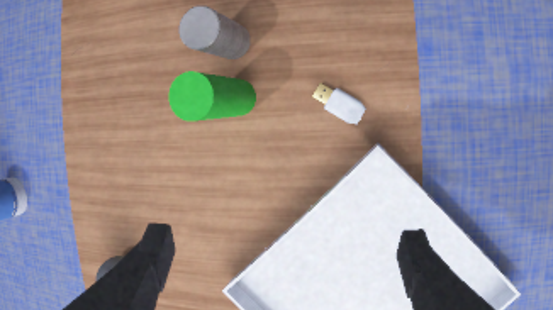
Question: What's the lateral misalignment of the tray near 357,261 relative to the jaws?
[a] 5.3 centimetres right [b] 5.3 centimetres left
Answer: [a]

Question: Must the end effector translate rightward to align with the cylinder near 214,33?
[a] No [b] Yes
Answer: [a]

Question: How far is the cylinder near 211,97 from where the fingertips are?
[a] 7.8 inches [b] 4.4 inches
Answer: [b]

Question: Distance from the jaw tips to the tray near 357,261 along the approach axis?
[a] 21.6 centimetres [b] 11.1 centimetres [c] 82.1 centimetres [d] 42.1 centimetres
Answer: [b]

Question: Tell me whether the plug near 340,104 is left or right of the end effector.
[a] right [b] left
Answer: [a]

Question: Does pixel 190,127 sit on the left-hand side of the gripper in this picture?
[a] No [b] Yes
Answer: [b]

